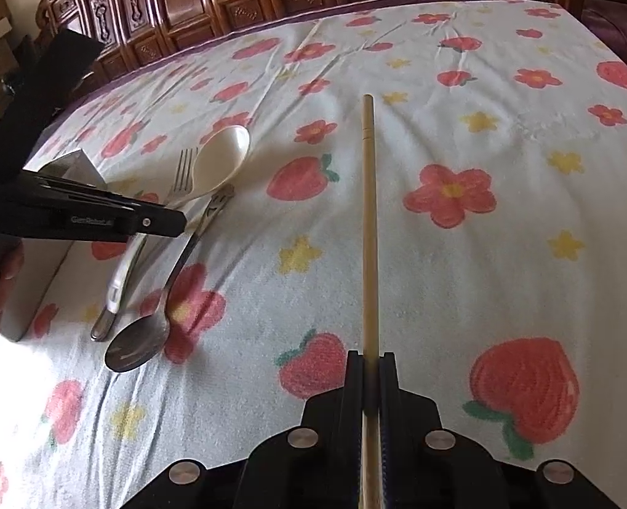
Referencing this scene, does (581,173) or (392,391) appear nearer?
(392,391)

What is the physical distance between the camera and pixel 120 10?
123.2 cm

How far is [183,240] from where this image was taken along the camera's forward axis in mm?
268

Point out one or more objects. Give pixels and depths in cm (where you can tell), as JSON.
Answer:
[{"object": "chopstick", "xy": [370, 226]}, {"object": "fork", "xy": [182, 177], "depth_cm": 32.8}, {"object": "tablecloth", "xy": [557, 134], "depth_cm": 22.5}]

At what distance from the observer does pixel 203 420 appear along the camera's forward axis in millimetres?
173

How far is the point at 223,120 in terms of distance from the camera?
38.0cm

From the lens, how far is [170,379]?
0.20 m

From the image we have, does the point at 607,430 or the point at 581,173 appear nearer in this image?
the point at 607,430

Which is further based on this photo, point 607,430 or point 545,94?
point 545,94

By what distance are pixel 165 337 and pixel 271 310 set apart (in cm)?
6.8

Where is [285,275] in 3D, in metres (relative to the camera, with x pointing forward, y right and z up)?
(0.215, -0.016, -0.012)

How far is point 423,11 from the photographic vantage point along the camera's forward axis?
0.47m

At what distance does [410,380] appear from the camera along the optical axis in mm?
155

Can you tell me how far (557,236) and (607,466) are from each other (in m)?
0.12

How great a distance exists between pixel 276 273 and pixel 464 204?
0.383 ft

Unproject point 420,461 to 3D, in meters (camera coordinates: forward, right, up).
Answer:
(0.072, 0.022, -0.045)

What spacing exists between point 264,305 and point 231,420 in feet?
0.21

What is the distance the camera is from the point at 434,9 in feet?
1.55
